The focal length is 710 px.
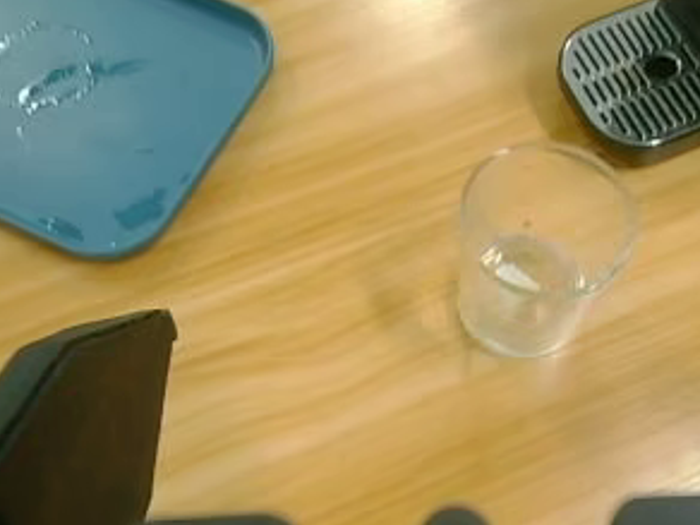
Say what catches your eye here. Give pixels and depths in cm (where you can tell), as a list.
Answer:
- small clear glass (542, 245)
- teal tray (27, 106): 42.6 cm

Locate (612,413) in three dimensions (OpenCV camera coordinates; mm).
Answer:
(126, 72, 325)

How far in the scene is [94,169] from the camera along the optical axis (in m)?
0.406

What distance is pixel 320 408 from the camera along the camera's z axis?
339 millimetres

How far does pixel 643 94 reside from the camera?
37.5 centimetres

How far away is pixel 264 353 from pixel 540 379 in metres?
0.136

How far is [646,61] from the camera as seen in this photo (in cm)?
38.2

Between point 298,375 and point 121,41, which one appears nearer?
point 298,375

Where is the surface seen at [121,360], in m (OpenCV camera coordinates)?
(-0.033, 0.015, 0.107)

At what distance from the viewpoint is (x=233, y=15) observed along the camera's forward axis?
43.8 cm

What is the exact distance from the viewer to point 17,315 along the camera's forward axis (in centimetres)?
37.4

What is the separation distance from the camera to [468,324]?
0.344m

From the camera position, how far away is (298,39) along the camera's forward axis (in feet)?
1.439

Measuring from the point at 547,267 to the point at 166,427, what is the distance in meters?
0.204

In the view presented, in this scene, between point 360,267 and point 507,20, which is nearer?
point 360,267

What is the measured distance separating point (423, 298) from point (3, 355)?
206 millimetres

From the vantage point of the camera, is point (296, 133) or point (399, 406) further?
point (296, 133)

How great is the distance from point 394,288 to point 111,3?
0.241 m
